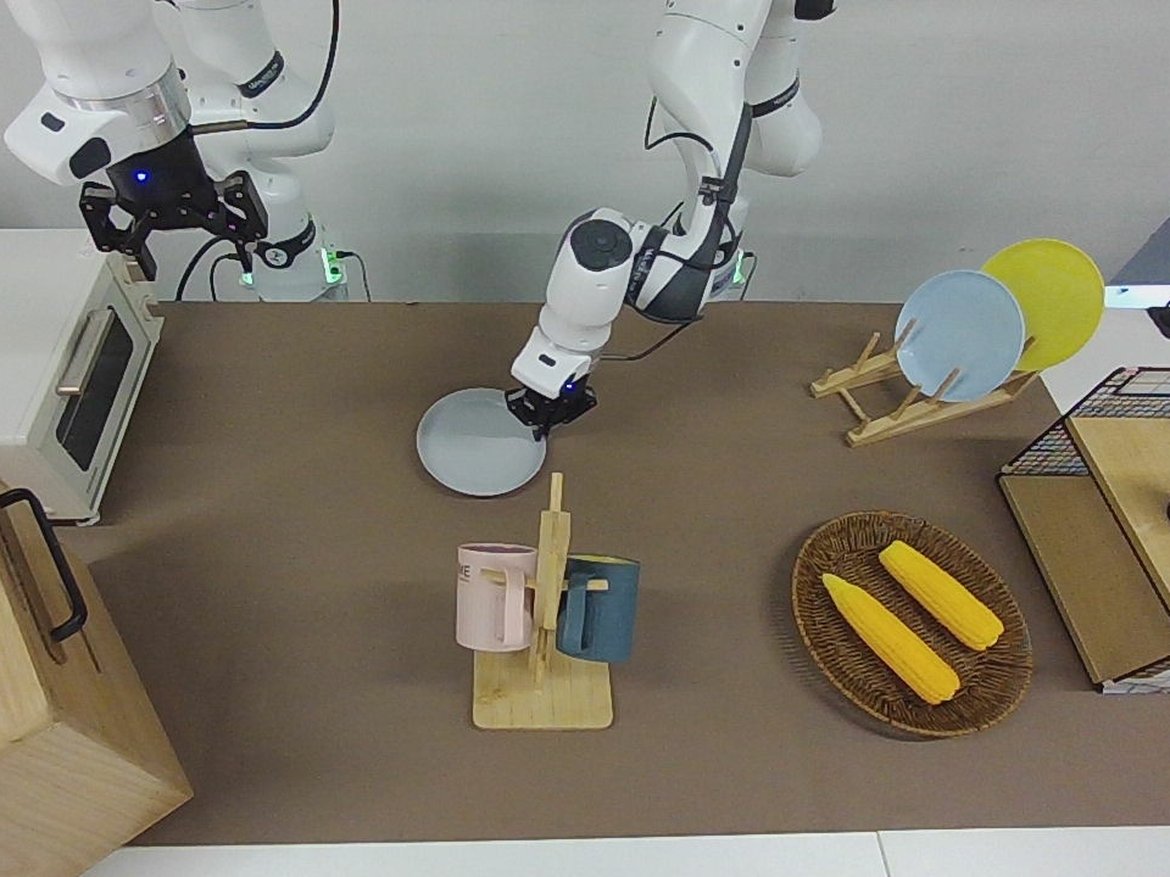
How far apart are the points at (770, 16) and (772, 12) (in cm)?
0.9
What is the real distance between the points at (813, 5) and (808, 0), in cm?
1.1
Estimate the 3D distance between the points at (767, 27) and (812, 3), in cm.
15.2
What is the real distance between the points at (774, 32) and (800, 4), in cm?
15.2
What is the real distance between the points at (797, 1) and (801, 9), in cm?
1.0
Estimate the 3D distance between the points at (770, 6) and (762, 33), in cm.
13.7
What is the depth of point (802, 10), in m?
0.84
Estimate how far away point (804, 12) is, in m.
0.85
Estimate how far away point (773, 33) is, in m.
0.98
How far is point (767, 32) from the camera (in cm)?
98.3
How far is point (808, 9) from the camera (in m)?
0.84
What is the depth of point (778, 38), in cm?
99.2
